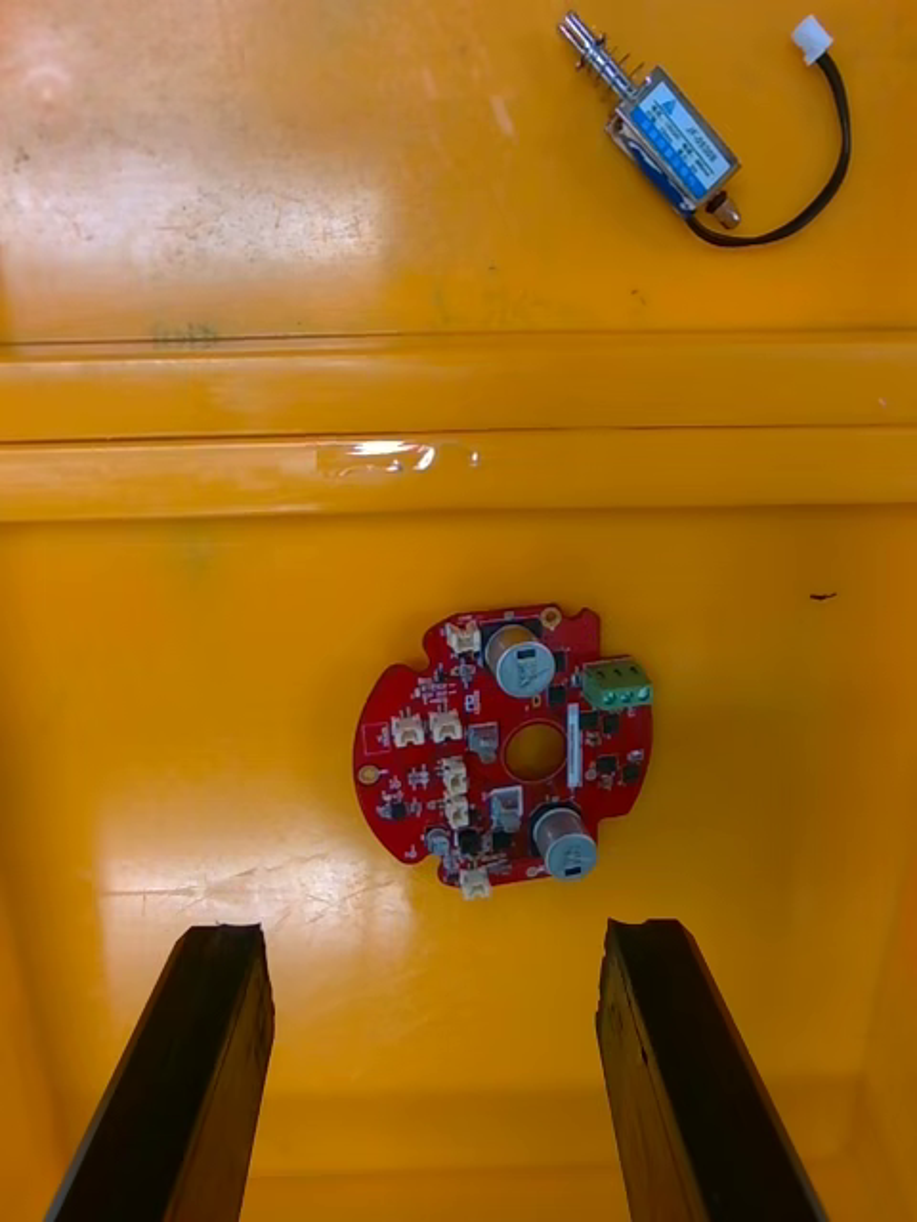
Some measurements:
If this photo were cropped to just its left half, would most of the white plug survive the crop?
no

If every pixel's y were replaced by height minus y, which side would the white plug land on, right or left?
right

